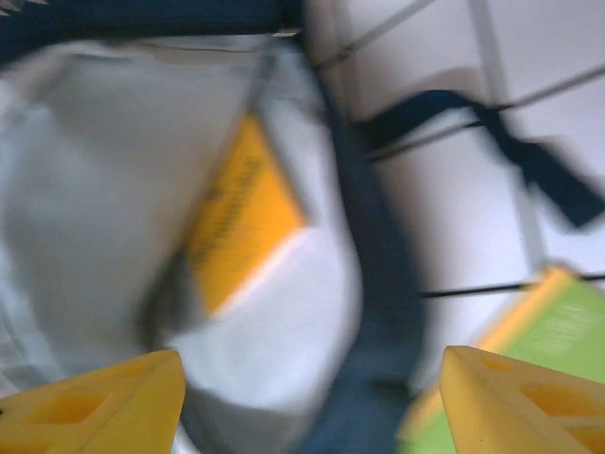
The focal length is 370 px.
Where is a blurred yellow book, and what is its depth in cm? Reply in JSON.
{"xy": [241, 222], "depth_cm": 28.2}
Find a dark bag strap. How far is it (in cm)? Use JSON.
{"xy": [529, 161], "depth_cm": 20.4}
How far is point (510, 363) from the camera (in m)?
0.078
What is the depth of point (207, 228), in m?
0.298
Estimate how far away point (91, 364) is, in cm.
24.4
